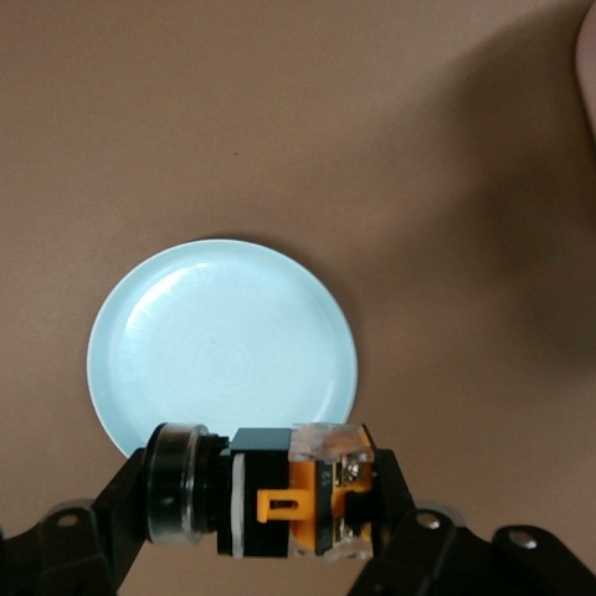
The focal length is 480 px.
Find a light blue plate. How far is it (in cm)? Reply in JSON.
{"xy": [219, 334], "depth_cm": 34.2}
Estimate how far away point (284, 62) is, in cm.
31.7
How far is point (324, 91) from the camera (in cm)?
32.1
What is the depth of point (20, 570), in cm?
10.2
